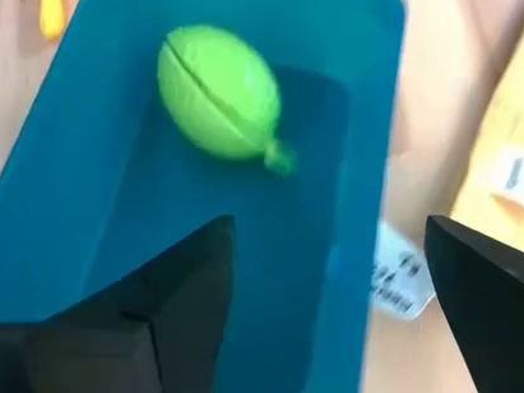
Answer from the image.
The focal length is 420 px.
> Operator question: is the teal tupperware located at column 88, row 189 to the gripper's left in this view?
yep
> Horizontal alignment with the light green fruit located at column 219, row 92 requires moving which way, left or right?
left
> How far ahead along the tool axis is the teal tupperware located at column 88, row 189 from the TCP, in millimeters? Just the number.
69
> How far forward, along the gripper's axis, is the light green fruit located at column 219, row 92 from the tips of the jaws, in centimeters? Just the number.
7.4
